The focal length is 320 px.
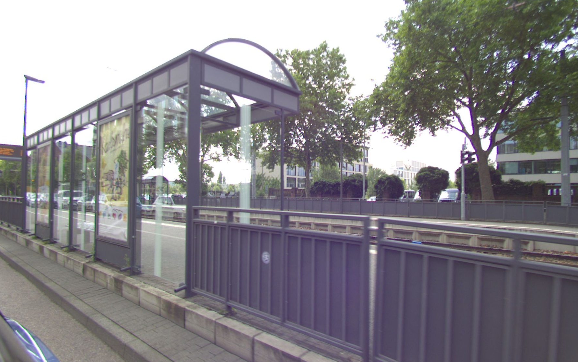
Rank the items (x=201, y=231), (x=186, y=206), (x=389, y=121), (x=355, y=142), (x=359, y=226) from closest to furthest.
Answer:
(x=186, y=206)
(x=201, y=231)
(x=359, y=226)
(x=389, y=121)
(x=355, y=142)

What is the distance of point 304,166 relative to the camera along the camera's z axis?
1482 inches

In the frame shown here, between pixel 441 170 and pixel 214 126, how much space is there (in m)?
32.8

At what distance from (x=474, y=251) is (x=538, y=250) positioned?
71.9 inches

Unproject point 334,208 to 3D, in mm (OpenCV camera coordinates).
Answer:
(2817, 1663, 20043)

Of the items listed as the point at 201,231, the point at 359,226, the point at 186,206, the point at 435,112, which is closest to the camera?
the point at 186,206

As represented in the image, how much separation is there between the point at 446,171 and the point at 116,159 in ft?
113

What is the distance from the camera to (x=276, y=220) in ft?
57.0

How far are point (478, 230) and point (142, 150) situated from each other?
10918mm

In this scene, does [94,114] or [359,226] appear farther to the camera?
[359,226]

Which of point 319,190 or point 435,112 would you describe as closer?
point 435,112

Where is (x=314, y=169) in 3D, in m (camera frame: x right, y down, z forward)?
(2.96, -1.36, 37.94)

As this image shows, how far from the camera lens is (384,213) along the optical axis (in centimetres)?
1779

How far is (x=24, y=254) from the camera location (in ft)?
23.7

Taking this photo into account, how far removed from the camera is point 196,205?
3391mm

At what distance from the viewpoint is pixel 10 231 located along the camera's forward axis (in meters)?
9.41

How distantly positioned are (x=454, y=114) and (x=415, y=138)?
426 centimetres

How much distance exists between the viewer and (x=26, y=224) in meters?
8.90

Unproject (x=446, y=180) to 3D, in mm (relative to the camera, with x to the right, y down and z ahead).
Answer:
(16583, -82, 33923)

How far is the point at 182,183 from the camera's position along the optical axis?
335cm

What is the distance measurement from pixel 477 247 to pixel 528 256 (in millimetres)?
1357

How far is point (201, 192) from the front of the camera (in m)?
3.51

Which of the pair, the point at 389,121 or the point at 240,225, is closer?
the point at 240,225
